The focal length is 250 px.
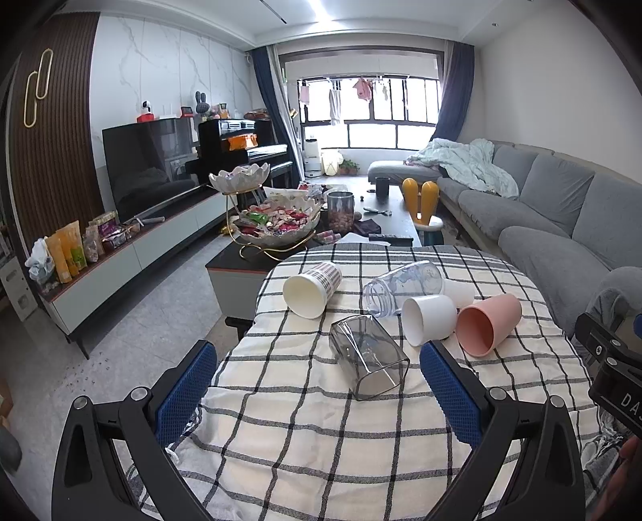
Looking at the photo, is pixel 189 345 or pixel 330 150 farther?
pixel 330 150

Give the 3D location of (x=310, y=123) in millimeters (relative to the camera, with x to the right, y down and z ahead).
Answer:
(-139, -2778, 4001)

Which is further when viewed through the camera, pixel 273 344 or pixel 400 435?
pixel 273 344

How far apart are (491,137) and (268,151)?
2.85 metres

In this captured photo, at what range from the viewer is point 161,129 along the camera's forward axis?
1.47 meters

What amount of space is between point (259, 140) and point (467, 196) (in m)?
2.78

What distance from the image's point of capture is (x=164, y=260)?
1.48 meters

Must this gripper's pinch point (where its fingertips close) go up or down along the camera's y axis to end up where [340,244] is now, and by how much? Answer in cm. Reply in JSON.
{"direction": "up", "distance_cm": 10.4}

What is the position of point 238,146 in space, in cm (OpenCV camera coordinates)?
(-80.8, -127.7, 216.4)

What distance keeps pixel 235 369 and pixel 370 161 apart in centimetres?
469.2

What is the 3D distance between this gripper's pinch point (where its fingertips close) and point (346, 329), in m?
0.20

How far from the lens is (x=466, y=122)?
2424 millimetres

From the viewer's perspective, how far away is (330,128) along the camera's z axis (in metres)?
4.08

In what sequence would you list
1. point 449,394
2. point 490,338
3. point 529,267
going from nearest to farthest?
point 449,394 < point 490,338 < point 529,267

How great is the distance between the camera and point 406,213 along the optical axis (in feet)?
3.58

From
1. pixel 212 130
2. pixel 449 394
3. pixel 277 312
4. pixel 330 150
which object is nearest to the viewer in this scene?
pixel 449 394

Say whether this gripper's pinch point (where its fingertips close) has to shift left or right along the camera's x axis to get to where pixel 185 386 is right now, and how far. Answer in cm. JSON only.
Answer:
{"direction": "left", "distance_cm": 4.7}

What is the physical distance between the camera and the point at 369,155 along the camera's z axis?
4.23 m

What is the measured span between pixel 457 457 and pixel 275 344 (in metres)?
0.28

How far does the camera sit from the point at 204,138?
2.01 metres

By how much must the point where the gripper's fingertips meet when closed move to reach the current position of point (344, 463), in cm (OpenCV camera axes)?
(2.6, 15.4, 5.8)

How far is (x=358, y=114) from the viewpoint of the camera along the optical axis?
3.77 metres

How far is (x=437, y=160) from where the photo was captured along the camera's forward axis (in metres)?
2.11

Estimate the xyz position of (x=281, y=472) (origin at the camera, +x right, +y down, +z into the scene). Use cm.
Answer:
(-3.6, 19.6, 18.0)

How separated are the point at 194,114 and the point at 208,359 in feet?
8.74

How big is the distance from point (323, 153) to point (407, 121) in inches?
68.01

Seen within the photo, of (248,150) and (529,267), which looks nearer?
(529,267)
